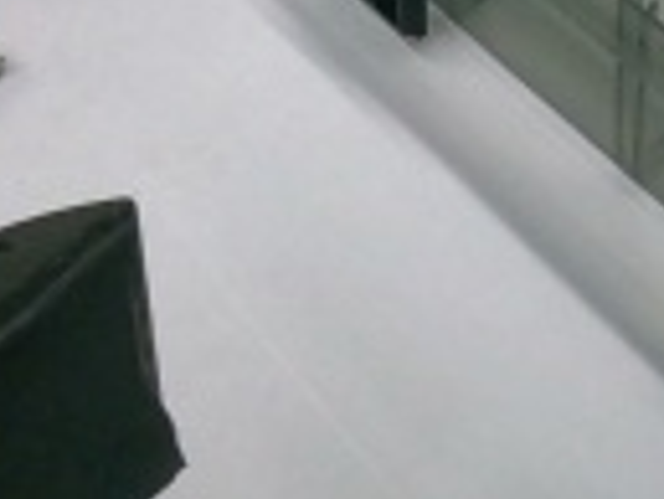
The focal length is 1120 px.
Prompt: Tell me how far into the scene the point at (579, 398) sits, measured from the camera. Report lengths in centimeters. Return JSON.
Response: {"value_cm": 16.2}

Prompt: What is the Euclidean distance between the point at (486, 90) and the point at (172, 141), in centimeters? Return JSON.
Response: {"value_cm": 5.4}

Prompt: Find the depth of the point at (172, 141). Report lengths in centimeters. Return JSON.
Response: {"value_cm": 20.2}

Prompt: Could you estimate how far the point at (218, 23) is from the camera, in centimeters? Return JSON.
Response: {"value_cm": 21.5}

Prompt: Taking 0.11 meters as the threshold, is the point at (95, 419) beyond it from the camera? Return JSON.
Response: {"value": false}

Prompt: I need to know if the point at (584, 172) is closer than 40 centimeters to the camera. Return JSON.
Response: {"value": true}

